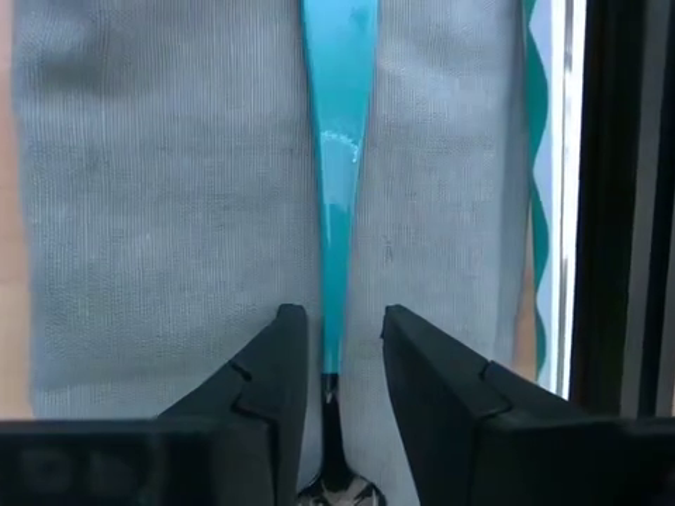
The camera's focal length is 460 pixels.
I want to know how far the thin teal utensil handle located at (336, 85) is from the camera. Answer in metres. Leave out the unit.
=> 0.108
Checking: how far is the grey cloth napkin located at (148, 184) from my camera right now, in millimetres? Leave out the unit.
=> 103
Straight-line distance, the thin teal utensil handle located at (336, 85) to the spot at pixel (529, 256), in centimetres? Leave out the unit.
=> 7.6
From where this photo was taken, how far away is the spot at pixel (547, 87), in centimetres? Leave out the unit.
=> 12.6
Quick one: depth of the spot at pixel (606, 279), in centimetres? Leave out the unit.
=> 14.3
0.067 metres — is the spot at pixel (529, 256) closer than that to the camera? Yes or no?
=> No.
